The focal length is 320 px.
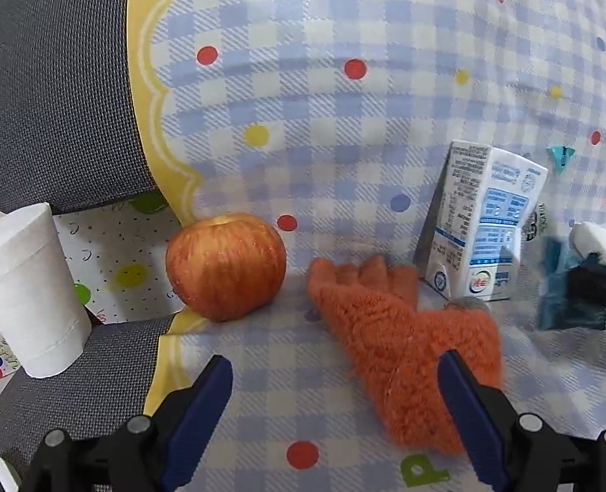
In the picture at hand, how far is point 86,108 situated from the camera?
0.153 meters

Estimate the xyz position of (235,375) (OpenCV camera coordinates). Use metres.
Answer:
(-0.041, 0.074, 0.174)

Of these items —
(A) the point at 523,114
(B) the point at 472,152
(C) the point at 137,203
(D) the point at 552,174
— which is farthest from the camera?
(C) the point at 137,203

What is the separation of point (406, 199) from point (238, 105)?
0.130 meters

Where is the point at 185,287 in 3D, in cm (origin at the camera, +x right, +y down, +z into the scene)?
(-7.4, 2.5, 19.1)

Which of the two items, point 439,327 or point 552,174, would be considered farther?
point 552,174

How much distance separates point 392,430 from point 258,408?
7.2cm

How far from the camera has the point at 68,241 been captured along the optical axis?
12.69 inches

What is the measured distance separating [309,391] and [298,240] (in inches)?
4.78

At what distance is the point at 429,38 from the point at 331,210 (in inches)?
5.42

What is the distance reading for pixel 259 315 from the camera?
20.9 centimetres

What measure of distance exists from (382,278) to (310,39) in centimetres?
15.6

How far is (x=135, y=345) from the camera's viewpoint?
0.195 metres

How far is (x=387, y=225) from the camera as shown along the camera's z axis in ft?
0.766

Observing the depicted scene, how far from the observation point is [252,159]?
0.195 metres

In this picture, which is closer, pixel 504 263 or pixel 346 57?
pixel 346 57

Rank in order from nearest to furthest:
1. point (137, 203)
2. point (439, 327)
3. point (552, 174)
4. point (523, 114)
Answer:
point (439, 327) → point (523, 114) → point (552, 174) → point (137, 203)

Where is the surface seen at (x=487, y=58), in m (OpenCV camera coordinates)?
(0.119, -0.132, 0.165)

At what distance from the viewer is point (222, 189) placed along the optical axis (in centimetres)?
21.0

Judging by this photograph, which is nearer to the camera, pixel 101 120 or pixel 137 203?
pixel 101 120

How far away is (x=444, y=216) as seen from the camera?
20.5 centimetres

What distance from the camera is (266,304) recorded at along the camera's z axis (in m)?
0.219

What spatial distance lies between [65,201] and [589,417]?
14.50 inches
